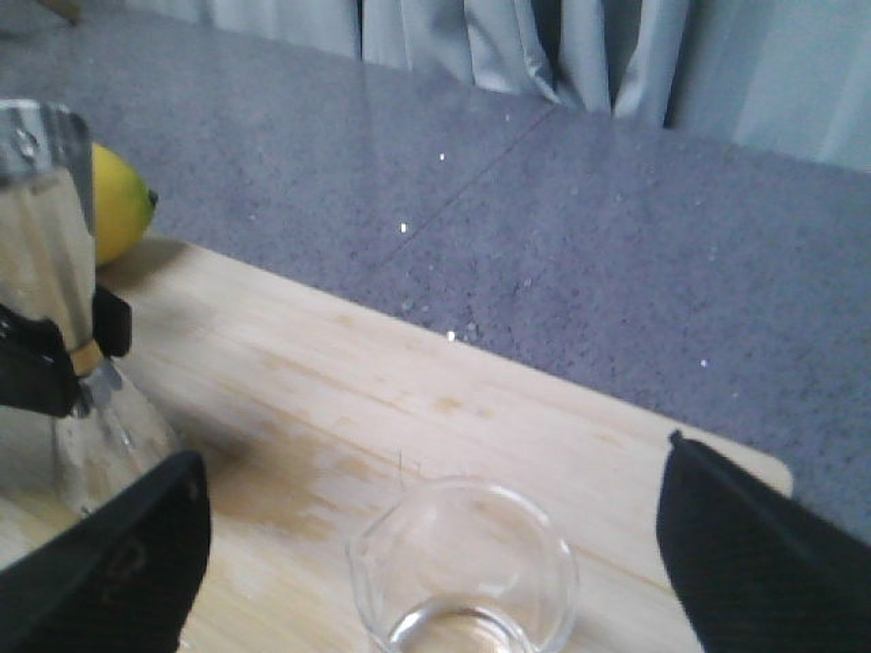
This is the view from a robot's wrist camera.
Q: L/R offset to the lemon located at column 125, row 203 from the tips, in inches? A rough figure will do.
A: Probably 6 inches left.
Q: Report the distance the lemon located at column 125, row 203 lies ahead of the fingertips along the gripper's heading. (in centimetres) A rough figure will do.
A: Around 21 centimetres forward.
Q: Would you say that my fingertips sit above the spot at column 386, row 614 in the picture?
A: Yes.
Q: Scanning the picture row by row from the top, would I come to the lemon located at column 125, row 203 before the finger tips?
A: Yes.
